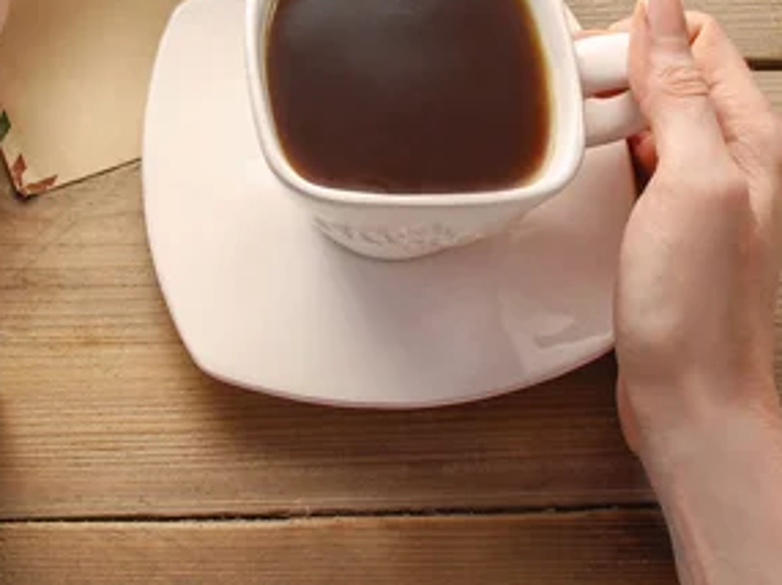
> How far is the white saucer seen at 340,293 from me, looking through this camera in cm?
about 46.8 cm
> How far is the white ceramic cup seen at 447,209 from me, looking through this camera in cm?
about 41.4 cm
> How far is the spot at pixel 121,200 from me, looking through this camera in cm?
about 50.9 cm
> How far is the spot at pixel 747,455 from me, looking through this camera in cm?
about 45.7 cm
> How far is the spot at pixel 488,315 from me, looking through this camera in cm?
about 46.5 cm
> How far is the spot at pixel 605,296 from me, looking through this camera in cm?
about 46.8 cm
